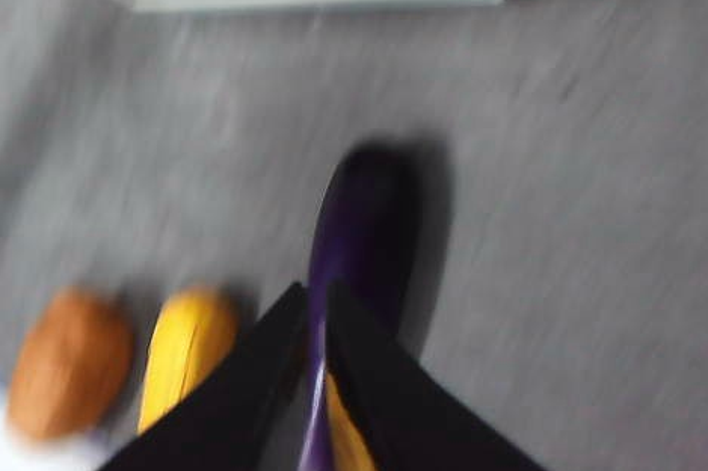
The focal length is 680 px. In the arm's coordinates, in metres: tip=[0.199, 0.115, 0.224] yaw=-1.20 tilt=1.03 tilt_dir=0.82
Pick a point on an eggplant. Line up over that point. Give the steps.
Eggplant: pixel (361, 233)
Going straight down, the gripper lands at: (614, 423)
Error right in the image ≈ -0.080 m
Error up in the image ≈ 0.078 m
Image right, in the arm's axes = (cos(yaw), sin(yaw)) = (cos(-1.20), sin(-1.20)) = (0.362, -0.932)
Image up, in the arm's axes = (-sin(yaw), cos(yaw)) = (0.932, 0.362)
Move = error right × image right + error up × image up = -0.080 × (0.362, -0.932) + 0.078 × (0.932, 0.362) = (0.044, 0.103) m
Target = tip + move = (0.199, 0.115) + (0.044, 0.103) = (0.243, 0.218) m
Length of the move = √(0.044² + 0.103²) = 0.112 m
Already lined up (within 0.02 m)? 0.112 ≥ 0.02, so no
